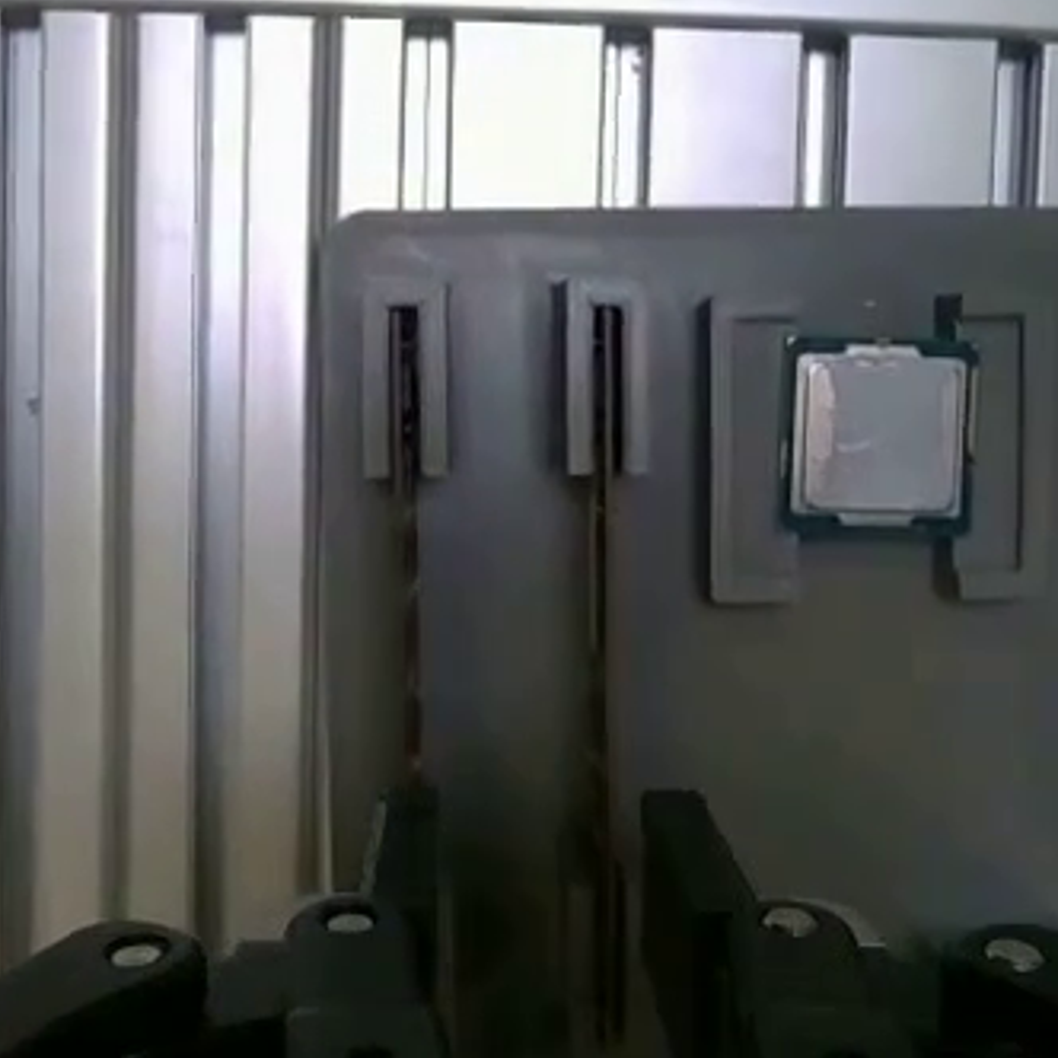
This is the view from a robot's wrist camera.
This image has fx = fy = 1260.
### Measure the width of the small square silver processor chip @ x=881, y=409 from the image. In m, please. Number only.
0.033

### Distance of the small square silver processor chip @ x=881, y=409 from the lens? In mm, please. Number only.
231

